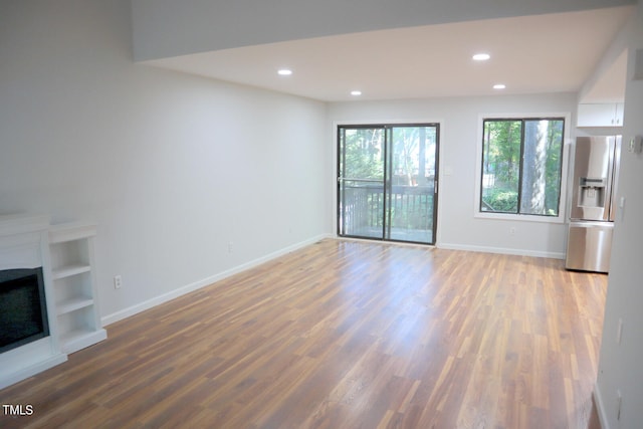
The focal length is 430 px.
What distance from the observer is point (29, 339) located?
9.77 feet

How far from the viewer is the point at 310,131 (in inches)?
275

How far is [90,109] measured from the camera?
11.7 ft

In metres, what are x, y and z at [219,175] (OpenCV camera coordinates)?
(-1.21, -0.47, 5.05)

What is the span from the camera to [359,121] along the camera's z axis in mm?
7137

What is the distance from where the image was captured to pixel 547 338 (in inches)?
139

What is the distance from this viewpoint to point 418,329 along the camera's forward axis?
3717 mm

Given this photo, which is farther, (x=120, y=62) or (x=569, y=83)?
(x=569, y=83)

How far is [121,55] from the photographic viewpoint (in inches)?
149

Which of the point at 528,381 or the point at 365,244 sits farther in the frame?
the point at 365,244

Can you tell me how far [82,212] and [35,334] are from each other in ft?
3.35

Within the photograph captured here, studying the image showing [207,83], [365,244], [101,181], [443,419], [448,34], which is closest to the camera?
[443,419]

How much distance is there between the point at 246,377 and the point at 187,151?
2611 millimetres

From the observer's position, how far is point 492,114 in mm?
6289

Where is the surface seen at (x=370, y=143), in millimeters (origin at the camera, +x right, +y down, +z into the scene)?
(826, -1209, 7203)

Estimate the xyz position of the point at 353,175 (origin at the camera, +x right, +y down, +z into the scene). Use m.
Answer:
(0.55, -0.69, 7.45)

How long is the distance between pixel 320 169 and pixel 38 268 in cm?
495

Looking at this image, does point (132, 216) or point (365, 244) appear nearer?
point (132, 216)

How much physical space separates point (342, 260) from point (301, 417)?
12.1ft

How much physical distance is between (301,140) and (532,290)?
3906 mm

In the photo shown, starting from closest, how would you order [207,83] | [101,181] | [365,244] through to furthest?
[101,181]
[207,83]
[365,244]

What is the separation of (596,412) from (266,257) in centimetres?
431

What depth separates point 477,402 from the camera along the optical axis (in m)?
2.61
